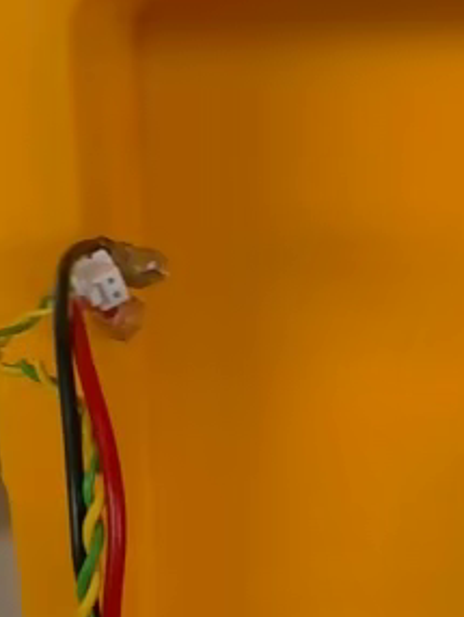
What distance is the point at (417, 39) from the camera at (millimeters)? 178mm
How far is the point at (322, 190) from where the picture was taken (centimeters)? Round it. 19cm
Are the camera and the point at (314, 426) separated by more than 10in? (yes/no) No
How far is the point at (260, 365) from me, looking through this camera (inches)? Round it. 8in
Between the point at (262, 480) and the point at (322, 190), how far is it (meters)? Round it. 0.07m
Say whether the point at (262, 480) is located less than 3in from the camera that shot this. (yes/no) No
